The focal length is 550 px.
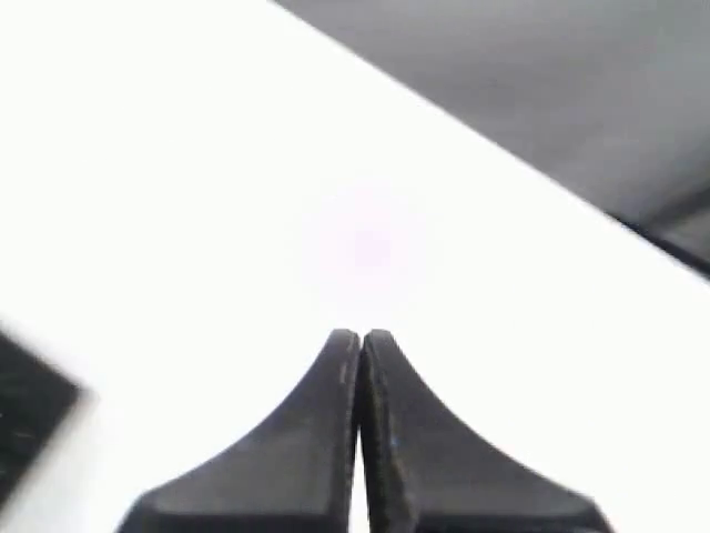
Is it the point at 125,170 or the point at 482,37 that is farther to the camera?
the point at 482,37

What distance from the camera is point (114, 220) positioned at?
1.197 feet

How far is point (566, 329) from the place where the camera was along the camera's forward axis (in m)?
0.41

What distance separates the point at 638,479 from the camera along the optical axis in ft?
1.24

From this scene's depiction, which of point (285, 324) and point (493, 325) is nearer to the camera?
point (285, 324)

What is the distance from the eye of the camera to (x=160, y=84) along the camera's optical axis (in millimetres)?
399

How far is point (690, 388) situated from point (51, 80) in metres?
0.51

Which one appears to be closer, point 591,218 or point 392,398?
point 392,398

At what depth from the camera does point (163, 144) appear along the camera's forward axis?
387mm

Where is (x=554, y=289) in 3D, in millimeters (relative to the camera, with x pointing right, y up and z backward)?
(152, -34, -418)

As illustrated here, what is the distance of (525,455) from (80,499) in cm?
27.7

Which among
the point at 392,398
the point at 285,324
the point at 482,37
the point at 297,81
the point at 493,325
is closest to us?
the point at 392,398

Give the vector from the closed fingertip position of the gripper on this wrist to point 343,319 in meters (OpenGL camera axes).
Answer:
(-0.009, -0.018, -0.257)

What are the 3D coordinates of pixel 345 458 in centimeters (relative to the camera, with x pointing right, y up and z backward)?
(-0.1, -2.6, -6.7)

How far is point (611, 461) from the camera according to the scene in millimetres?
380

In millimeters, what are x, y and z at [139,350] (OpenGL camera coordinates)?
(-135, -67, -345)

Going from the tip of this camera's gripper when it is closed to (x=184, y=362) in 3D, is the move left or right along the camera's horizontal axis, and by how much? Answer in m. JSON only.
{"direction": "left", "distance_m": 0.109}

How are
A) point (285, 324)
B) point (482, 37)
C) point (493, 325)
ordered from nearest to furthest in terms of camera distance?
point (285, 324), point (493, 325), point (482, 37)

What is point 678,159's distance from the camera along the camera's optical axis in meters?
0.84

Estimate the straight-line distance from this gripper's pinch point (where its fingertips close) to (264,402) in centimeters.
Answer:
24.7

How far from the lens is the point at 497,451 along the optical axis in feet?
0.23

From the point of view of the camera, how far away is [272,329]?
1.198ft

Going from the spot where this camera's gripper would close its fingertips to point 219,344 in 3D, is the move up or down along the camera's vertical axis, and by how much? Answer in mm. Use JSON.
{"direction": "down", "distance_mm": 32}

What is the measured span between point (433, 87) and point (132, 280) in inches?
23.40

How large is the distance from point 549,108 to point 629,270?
0.43 metres

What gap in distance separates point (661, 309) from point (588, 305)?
2.47 inches

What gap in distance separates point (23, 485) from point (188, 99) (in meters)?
0.27
